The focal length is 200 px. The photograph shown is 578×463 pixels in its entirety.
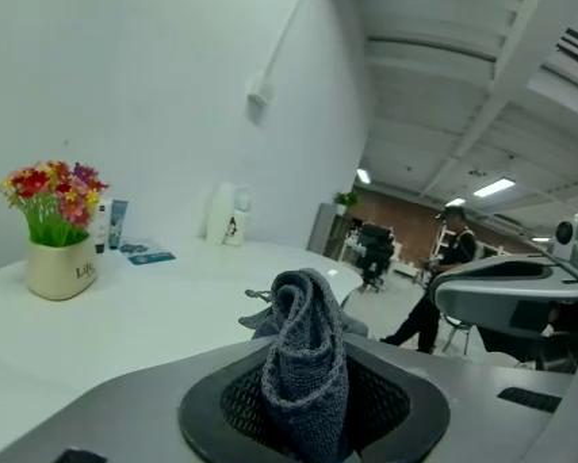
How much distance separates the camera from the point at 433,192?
148.77 inches

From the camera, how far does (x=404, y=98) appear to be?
201.1cm

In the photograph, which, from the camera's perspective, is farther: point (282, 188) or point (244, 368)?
point (282, 188)

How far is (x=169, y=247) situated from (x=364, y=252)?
11.997 ft

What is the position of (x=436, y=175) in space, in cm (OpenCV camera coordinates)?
(296.8, -116.2, 349.5)

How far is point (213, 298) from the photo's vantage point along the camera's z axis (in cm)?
38.1

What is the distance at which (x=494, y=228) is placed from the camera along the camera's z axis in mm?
3538

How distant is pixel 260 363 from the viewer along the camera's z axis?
74 mm

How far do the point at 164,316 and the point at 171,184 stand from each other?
40.7 centimetres

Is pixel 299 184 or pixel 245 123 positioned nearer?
pixel 245 123

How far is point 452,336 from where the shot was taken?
7.404 ft

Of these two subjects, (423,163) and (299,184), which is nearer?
(299,184)

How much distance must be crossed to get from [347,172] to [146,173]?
192.3 centimetres

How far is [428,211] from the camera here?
3845 millimetres

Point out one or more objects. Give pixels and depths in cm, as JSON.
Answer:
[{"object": "bunched grey knitted cloth", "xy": [306, 356], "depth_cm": 7.6}]

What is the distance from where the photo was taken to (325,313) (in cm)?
9.6

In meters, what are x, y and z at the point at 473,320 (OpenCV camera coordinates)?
(0.113, 0.055, 0.093)

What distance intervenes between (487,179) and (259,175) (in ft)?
13.666
